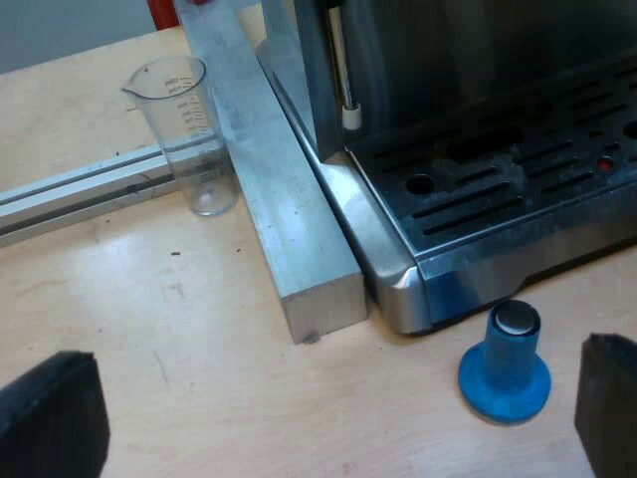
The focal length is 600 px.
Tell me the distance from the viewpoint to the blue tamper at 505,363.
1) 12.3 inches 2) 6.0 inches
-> 1
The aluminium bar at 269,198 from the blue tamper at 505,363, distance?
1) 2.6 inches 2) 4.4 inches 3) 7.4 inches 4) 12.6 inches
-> 3
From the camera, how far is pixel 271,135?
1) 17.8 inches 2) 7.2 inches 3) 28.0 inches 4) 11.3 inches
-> 1
